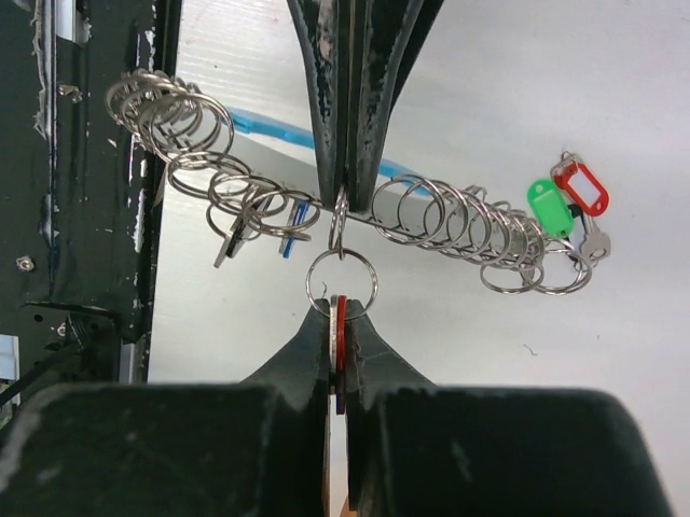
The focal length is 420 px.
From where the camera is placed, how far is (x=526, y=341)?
1.145 feet

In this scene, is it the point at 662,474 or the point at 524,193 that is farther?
the point at 662,474

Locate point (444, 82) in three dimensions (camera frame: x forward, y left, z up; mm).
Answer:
(282, -67, 120)

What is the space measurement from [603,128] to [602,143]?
0.01 metres

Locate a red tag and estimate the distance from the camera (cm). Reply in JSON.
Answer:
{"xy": [341, 323], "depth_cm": 11.6}

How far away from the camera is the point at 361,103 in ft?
0.29

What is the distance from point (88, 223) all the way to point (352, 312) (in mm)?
253

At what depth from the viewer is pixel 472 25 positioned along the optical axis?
27.2cm

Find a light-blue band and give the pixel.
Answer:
[259, 126]

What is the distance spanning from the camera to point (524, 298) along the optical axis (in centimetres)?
33.7

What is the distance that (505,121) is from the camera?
293mm

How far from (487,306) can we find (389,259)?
9.1cm

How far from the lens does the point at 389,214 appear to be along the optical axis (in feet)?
1.01

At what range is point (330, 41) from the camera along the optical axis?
0.264 feet

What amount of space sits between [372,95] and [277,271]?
0.794ft

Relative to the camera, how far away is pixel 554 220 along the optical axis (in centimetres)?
31.1

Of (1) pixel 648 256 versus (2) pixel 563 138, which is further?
(1) pixel 648 256

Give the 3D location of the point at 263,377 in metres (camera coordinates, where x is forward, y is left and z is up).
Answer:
(0.081, 0.016, -0.023)

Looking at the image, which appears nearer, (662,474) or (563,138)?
(563,138)
